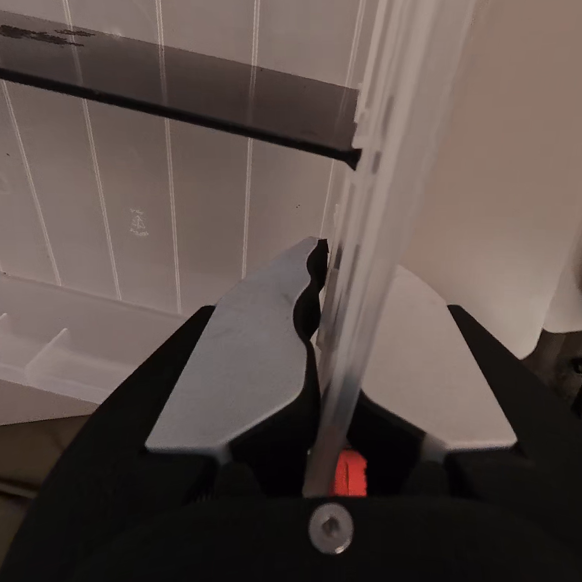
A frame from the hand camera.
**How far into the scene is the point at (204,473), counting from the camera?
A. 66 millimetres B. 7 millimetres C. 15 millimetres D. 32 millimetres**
A

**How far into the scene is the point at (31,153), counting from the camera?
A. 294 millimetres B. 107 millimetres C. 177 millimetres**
C

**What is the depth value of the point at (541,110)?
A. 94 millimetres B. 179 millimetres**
B

